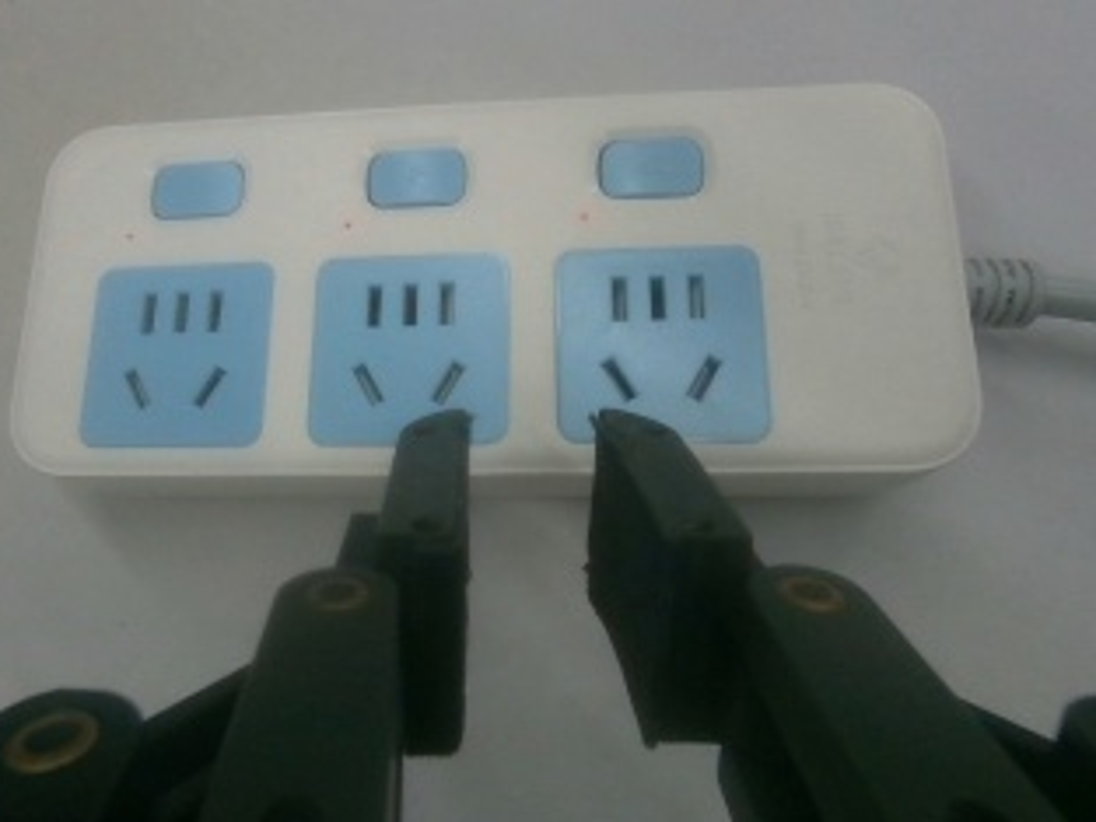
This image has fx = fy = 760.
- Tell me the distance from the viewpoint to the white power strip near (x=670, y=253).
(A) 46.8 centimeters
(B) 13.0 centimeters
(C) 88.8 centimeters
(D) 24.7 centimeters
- (B) 13.0 centimeters
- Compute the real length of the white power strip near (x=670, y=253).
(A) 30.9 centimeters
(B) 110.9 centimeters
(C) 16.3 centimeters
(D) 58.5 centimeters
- (C) 16.3 centimeters
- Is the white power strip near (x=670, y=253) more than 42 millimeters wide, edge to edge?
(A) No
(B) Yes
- (B) Yes
